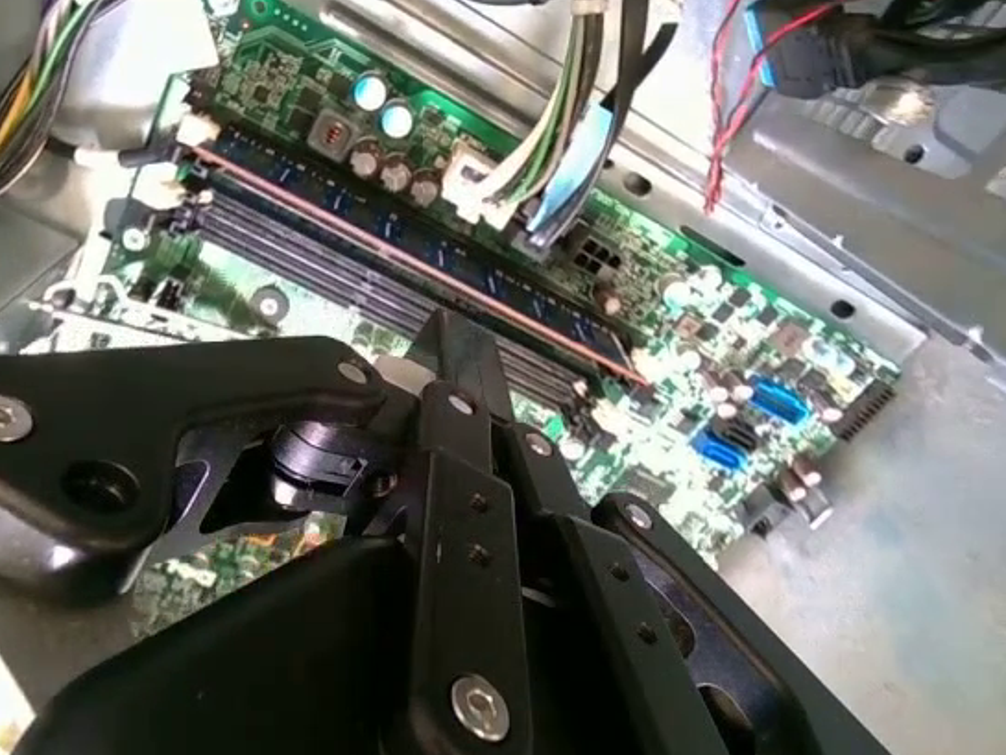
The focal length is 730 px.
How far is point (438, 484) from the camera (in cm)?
9.2
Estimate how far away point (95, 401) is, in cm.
7.9
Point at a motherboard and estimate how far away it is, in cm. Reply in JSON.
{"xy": [309, 209], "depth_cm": 18.4}
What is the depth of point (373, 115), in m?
0.197
